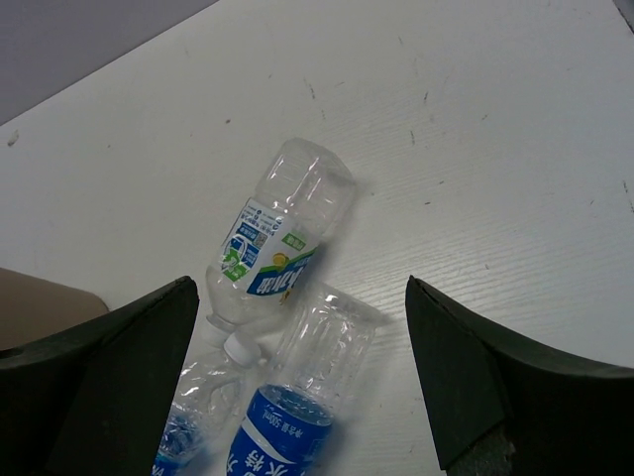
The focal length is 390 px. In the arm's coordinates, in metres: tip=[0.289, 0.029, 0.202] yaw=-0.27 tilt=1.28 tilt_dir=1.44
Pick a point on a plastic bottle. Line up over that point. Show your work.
Plastic bottle: at (304, 192)
Where the gripper would land: (406, 341)
Offset right in the picture ≈ -0.064 m
Offset up in the picture ≈ 0.118 m
Picture right, in the arm's axes = (cos(yaw), sin(yaw)) = (cos(-0.27), sin(-0.27)) = (0.964, -0.267)
Picture up, in the arm's axes = (-sin(yaw), cos(yaw)) = (0.267, 0.964)
Move = offset right × picture right + offset up × picture up = -0.064 × (0.964, -0.267) + 0.118 × (0.267, 0.964) = (-0.030, 0.131) m
New position = tip + move = (0.289, 0.029) + (-0.030, 0.131) = (0.259, 0.160) m
Length of the move = √((-0.030)² + 0.131²) = 0.134 m
Lined up already (within 0.02 m)? 0.134 ≥ 0.02, so no
